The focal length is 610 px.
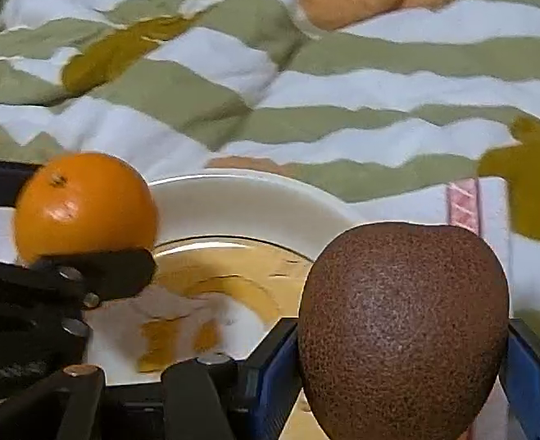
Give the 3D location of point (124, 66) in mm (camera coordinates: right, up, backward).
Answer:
(-178, 178, -703)

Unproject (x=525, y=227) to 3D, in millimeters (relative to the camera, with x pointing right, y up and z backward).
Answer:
(170, -6, -386)

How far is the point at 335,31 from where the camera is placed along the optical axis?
0.725 m

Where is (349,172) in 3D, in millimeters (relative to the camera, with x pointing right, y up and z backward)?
(65, 39, -496)

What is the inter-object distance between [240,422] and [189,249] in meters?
0.191

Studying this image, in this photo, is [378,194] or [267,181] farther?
[378,194]

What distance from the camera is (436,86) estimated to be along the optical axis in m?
0.616

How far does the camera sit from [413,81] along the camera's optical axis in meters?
0.633

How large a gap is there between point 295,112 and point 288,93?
0.042 m

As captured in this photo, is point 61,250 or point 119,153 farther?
point 119,153

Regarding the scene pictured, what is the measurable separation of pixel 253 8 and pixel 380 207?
45.8cm

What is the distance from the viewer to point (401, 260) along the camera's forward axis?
0.124 meters

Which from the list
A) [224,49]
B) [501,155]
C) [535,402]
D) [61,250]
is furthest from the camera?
[224,49]

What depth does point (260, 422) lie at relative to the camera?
10.0cm

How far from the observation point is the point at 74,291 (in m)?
0.177

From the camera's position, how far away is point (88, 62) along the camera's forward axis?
0.735 meters

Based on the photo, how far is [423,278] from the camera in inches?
4.72

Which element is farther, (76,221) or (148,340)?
(148,340)

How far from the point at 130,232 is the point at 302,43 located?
0.550 m

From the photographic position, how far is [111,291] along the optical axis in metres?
0.203

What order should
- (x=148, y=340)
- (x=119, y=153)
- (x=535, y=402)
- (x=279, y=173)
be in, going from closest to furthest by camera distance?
1. (x=535, y=402)
2. (x=148, y=340)
3. (x=279, y=173)
4. (x=119, y=153)

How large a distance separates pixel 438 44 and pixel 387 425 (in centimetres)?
62.4

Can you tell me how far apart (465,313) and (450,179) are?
35.1 cm
